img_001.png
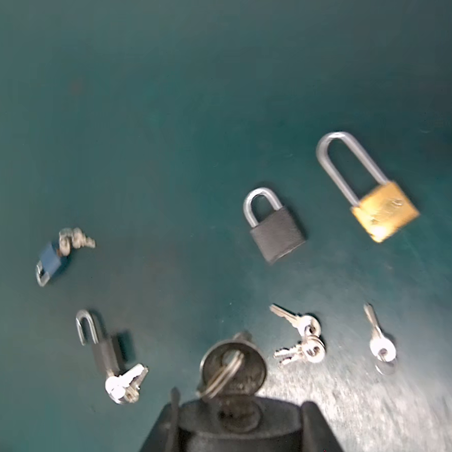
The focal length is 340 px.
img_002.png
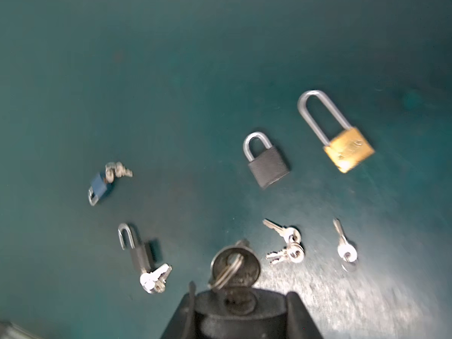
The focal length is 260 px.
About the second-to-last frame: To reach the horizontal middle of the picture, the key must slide left.
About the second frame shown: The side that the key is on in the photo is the right.
